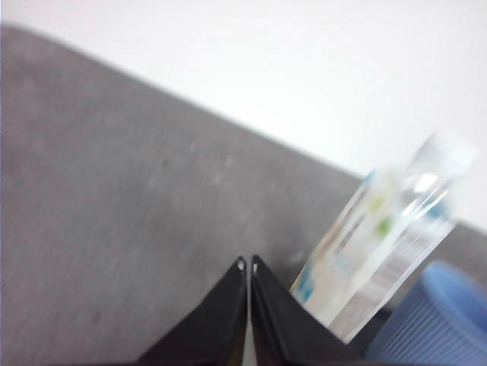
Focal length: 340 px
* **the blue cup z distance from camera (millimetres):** 267
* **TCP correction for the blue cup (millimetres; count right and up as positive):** +143, -126
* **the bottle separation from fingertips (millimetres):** 131
